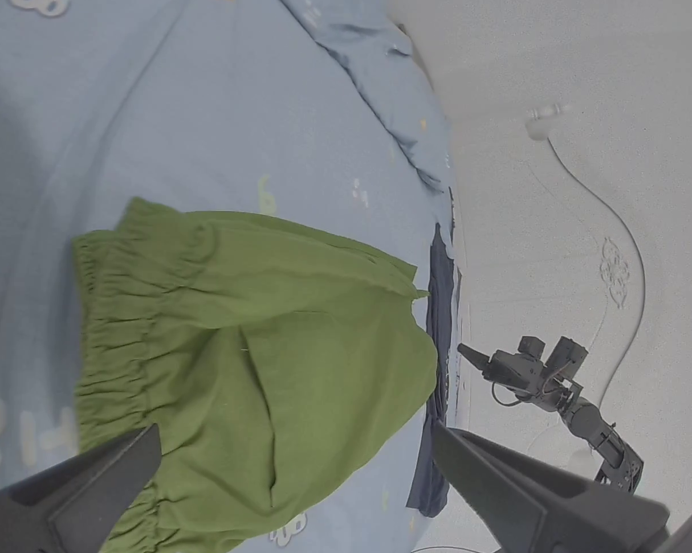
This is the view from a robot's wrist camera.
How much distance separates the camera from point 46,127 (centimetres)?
9.5 centimetres
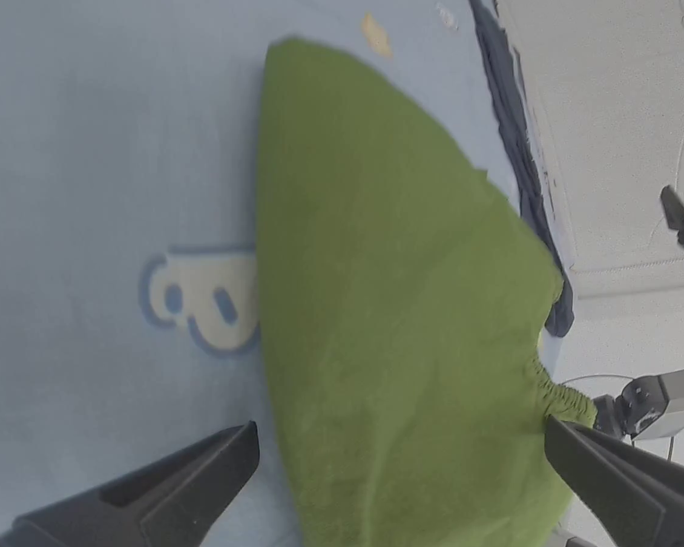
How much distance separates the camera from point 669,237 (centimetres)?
52.1 centimetres
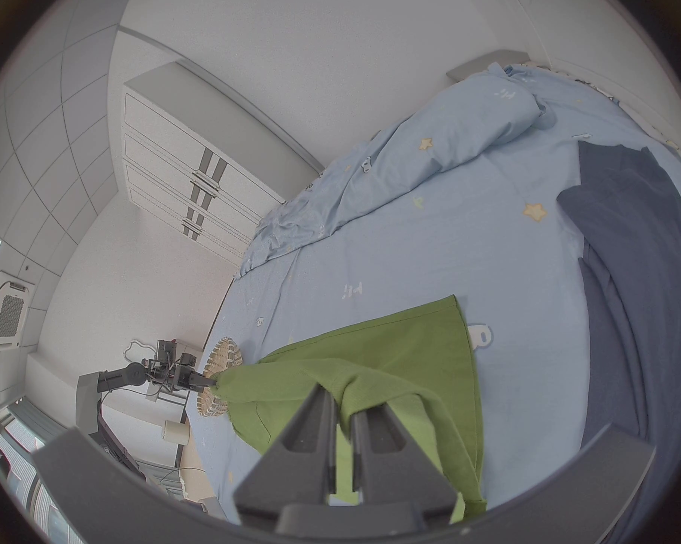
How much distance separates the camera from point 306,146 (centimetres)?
139.7 centimetres
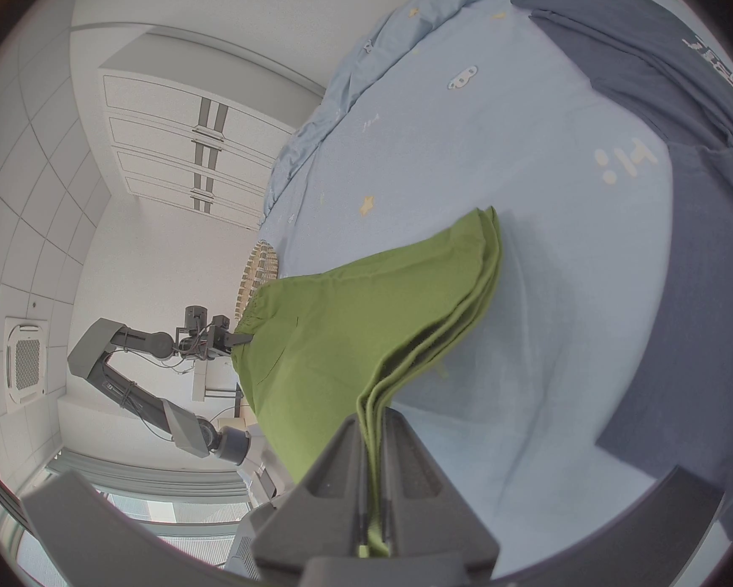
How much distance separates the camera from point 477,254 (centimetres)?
13.6 centimetres
